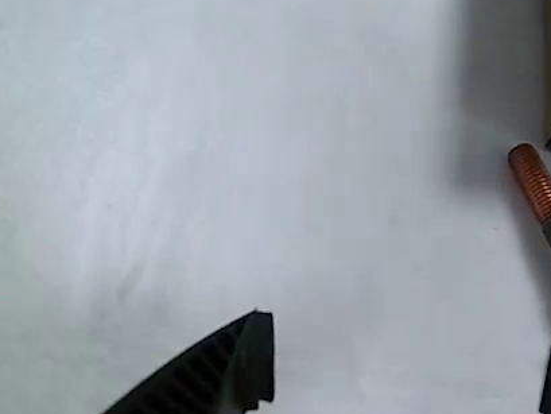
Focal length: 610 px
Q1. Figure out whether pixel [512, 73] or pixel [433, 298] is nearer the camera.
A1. Pixel [433, 298].

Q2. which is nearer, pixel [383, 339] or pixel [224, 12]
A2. Pixel [383, 339].

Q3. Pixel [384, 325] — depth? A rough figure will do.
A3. 0.18 m.

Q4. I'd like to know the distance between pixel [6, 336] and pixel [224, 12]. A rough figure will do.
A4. 0.15 m.

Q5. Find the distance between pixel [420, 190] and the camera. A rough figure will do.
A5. 0.20 m.

